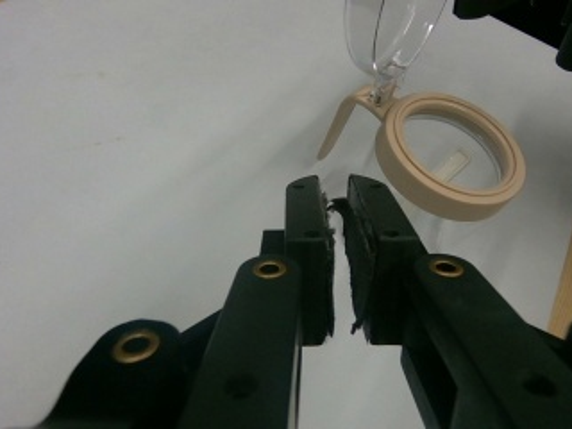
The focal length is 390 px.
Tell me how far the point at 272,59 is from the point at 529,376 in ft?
1.181

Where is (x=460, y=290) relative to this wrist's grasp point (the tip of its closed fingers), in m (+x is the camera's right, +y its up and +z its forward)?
(0.014, -0.011, -0.046)

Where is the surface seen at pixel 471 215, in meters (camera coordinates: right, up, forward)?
(0.092, 0.000, 0.188)

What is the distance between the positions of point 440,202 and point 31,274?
22.2cm

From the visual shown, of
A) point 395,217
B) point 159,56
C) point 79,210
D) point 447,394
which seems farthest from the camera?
point 159,56

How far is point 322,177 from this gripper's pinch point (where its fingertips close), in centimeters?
18.7

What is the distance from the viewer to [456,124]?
231 millimetres

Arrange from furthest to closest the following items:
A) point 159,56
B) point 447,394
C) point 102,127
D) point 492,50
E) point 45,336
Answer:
point 492,50
point 159,56
point 102,127
point 45,336
point 447,394

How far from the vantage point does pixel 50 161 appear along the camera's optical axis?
26.2 cm

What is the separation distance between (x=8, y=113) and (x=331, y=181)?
0.232 meters

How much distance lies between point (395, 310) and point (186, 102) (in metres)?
0.276

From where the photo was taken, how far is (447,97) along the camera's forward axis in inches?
8.75

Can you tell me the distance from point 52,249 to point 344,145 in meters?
0.216

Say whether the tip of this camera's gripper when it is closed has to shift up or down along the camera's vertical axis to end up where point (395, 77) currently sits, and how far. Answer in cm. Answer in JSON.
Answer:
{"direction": "up", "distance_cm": 7.4}

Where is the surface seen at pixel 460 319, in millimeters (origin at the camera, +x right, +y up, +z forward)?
(27, -16, 58)

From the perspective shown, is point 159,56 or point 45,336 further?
point 159,56

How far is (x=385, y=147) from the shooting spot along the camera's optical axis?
0.648 feet

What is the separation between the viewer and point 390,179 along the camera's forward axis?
19.7cm

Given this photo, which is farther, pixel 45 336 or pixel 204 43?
pixel 204 43

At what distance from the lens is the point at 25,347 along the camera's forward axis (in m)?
0.200

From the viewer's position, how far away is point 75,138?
27.5 centimetres

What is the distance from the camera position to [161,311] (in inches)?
8.68

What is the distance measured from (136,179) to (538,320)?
0.954 ft

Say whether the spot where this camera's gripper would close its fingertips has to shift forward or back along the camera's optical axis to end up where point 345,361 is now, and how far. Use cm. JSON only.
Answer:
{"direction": "forward", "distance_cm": 11.1}

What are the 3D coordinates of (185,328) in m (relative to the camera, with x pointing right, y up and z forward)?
(-0.056, -0.063, 0.218)

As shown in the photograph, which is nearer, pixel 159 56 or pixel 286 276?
pixel 286 276

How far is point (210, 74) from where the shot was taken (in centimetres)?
33.7
